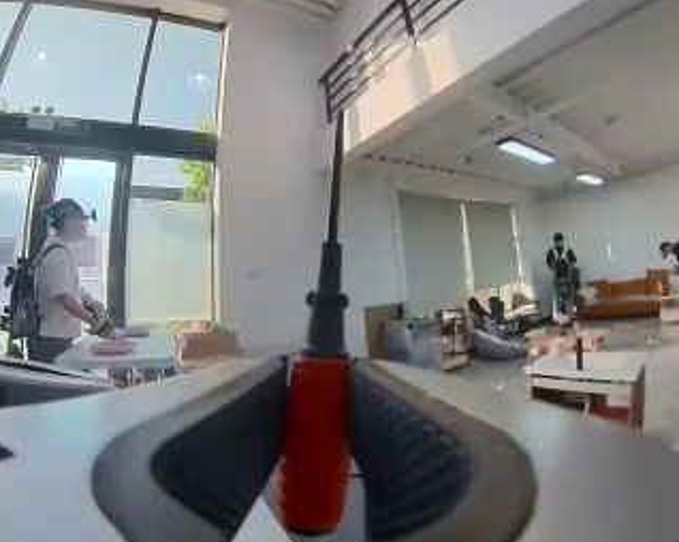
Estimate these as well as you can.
(1) How far is the spot at pixel (240, 39) from me, looking through this camera? A rough figure will do. Answer in a sentence.
Solution: I'd say 3.2 m.
(2) Work out which of the spot at pixel (458, 291) and the spot at pixel (88, 301) is closer to the camera. Answer in a sentence.
Solution: The spot at pixel (88, 301) is the nearer one.
(3) which is nearer, the spot at pixel (312, 58) or the spot at pixel (466, 45)
Answer in a sentence.
Solution: The spot at pixel (466, 45) is closer.
(4) Tell me the distance between the spot at pixel (487, 16) and the spot at pixel (88, 301). A rough figure will do. Tell me briefly.
Solution: 3.3 m or so.
(5) Does the spot at pixel (554, 146) or the spot at pixel (487, 16) sit farther from the camera? Tell me briefly.
Solution: Probably the spot at pixel (554, 146).
